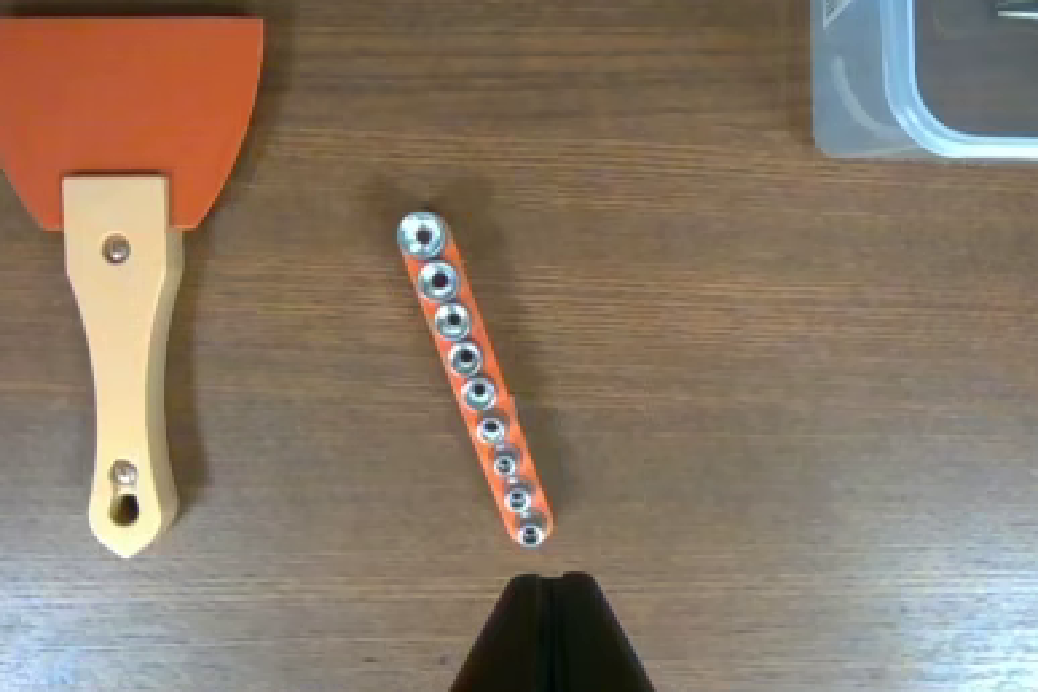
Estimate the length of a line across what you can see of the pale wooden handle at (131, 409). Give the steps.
Physical span: about 12.7 cm
Opposite edges: (119, 174), (139, 552)
Apparent span = sqrt((139 - 119)^2 + (552 - 174)^2) = 379 px
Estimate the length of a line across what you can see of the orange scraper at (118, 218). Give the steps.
Physical span: about 17.9 cm
Opposite edges: (116, 21), (122, 554)
Apparent span = sqrt((122 - 116)^2 + (554 - 21)^2) = 533 px
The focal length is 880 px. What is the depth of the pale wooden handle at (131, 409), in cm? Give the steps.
Depth = focal length * physical span / apparent span = 880 * 12.7 / 379 = 29.5 cm
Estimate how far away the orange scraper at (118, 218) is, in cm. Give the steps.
Depth = focal length * physical span / apparent span = 880 * 17.9 / 533 = 29.6 cm
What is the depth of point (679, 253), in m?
0.31
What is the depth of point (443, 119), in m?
0.31
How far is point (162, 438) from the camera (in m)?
0.30
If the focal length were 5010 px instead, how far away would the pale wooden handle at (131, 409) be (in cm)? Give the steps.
Depth = focal length * physical span / apparent span = 5010 * 12.7 / 379 = 167.9 cm
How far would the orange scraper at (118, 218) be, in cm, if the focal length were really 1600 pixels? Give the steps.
Depth = focal length * physical span / apparent span = 1600 * 17.9 / 533 = 53.7 cm
